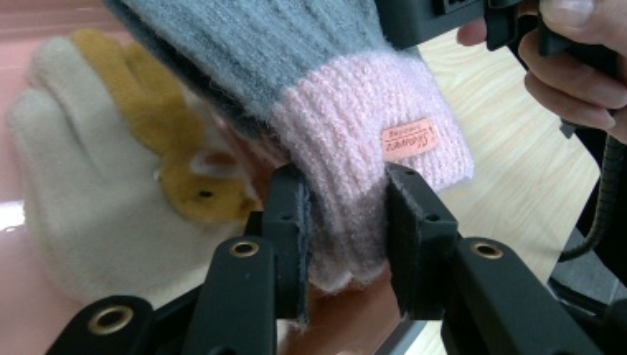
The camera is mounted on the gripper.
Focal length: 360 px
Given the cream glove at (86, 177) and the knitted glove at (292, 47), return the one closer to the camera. the knitted glove
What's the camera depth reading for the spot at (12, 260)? about 16.4 cm
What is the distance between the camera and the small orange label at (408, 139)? about 10.5 cm
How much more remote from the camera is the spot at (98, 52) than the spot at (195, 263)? about 3.7 cm
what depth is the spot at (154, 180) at about 16.3 cm
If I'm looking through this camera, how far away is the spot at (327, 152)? about 8.9 cm
